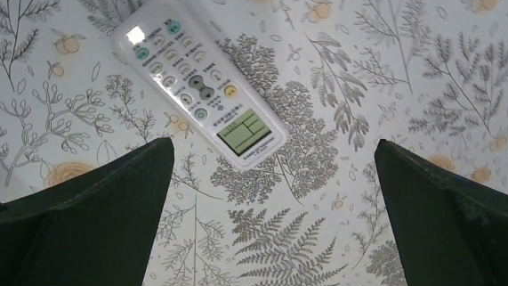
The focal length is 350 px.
What is the remaining forward travel for the fingers to reach the floral table cover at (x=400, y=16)? Use centimeters. Roughly is fine. Answer in JSON.
Answer: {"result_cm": 13}
How far forward of the tool tip is the white remote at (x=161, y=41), along the tool axis? Use centimeters. Roughly is fine. Answer in JSON.
Answer: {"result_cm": 8}
Camera view: the white remote left or right of the gripper? Answer in JSON.
Answer: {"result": "left"}
Lateral offset, tool tip to the floral table cover? Use centimeters. Roughly is fine. Answer in JSON. Positive means left.
Answer: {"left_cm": -9}
